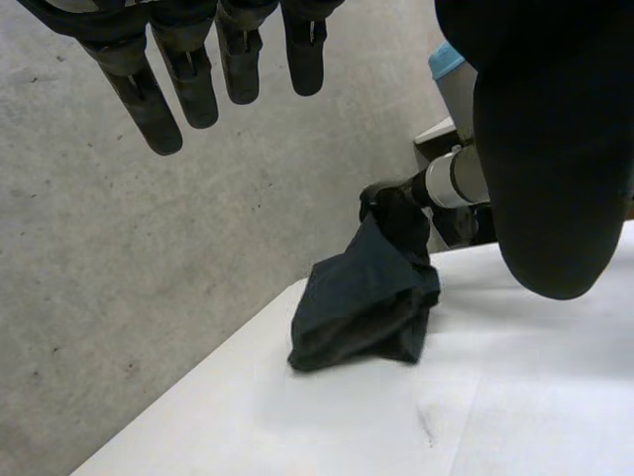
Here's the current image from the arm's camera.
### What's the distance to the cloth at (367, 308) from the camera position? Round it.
49 centimeters

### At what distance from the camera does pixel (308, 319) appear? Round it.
51 centimeters

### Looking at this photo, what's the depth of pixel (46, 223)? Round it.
60 centimeters

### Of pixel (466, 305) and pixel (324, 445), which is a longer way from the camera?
Pixel (466, 305)

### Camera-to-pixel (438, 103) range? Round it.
201 centimeters

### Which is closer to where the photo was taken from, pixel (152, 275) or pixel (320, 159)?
Pixel (152, 275)

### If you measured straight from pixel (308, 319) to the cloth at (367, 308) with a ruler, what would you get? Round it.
8 centimeters

